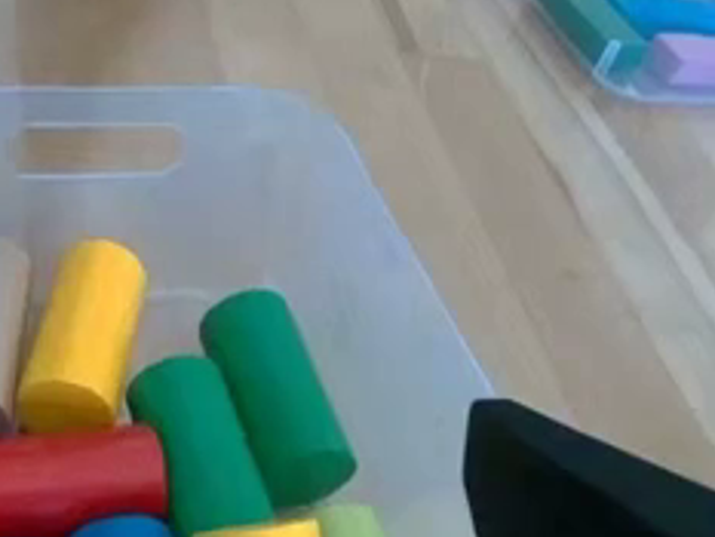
Operator: Range to the point at (7, 170)?
A: 289 millimetres B: 594 millimetres
Robot: A
Operator: Which is the closer of the two, the point at (652, 283) or the point at (563, 16)?
A: the point at (563, 16) B: the point at (652, 283)
Robot: B
Operator: How far away does the point at (636, 197) sit from the point where this was shot?
A: 333 millimetres B: 485 millimetres
Robot: B
Operator: Give the depth of the point at (105, 250) relative to the camera.
A: 303 millimetres B: 553 millimetres
Robot: A
Operator: How far is it from the point at (636, 197) over to the point at (7, 170)?
A: 160 millimetres B: 298 millimetres
Robot: B
Operator: Need depth of the point at (305, 498) from the camera.
A: 154 millimetres B: 286 millimetres
Robot: B
Operator: Tell me how far it is between the point at (563, 16) and the point at (305, 498).
A: 628 millimetres B: 367 millimetres
Robot: B
